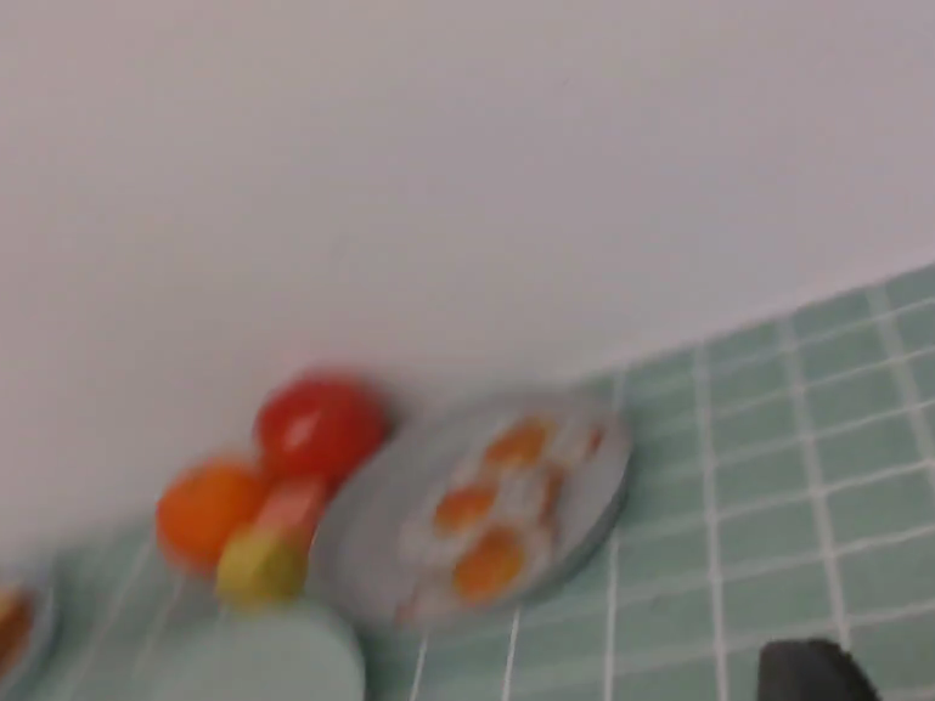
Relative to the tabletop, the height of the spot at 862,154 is six centimetres.
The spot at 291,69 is twenty-two centimetres above the tabletop.
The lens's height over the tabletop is thirty-three centimetres.
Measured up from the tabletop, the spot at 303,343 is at eight centimetres.
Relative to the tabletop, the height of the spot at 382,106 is nineteen centimetres.
